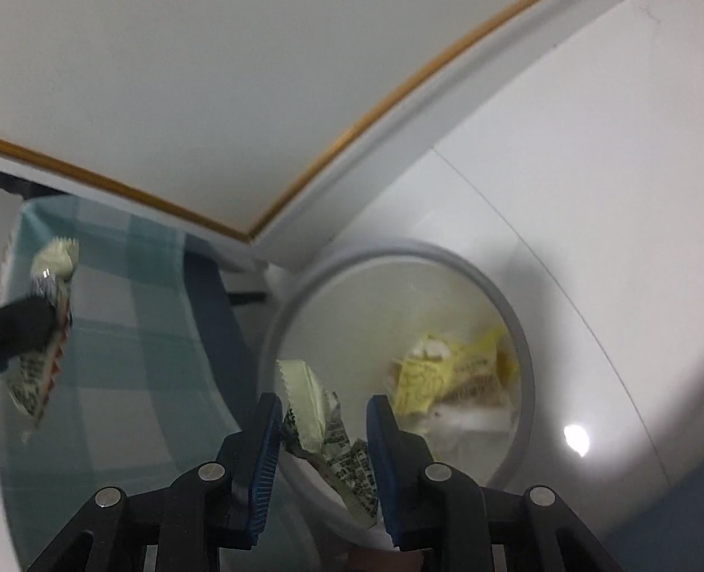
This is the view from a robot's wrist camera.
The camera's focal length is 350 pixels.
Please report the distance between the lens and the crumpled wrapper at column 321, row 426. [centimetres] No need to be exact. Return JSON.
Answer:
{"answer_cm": 11}
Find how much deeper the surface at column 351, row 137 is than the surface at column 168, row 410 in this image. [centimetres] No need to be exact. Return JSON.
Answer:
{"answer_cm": 14}
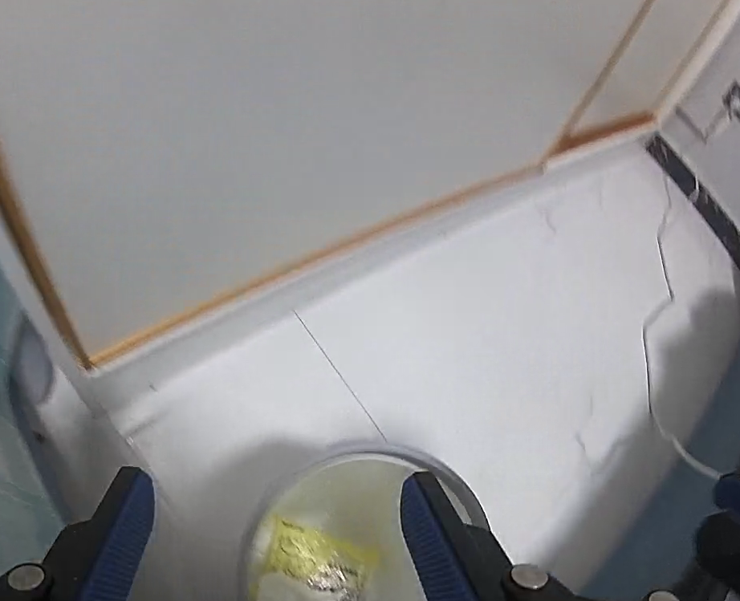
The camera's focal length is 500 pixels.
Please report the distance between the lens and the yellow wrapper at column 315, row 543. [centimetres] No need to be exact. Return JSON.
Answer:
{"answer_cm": 49}
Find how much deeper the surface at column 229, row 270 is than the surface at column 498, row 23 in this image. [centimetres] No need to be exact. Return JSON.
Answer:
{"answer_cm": 8}
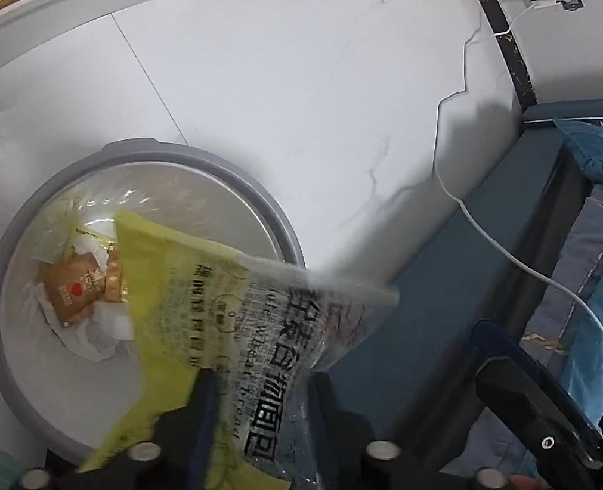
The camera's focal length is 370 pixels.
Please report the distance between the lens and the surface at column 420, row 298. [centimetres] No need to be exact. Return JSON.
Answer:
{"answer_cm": 52}
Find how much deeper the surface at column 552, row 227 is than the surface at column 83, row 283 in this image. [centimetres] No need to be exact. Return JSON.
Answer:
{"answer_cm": 18}
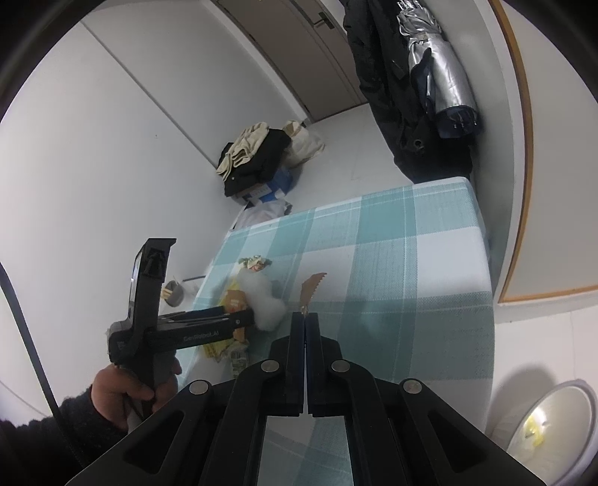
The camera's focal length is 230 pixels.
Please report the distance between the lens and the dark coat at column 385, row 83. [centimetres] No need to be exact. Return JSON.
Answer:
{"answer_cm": 27}
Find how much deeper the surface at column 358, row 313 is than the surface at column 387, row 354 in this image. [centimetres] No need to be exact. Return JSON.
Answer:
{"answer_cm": 4}
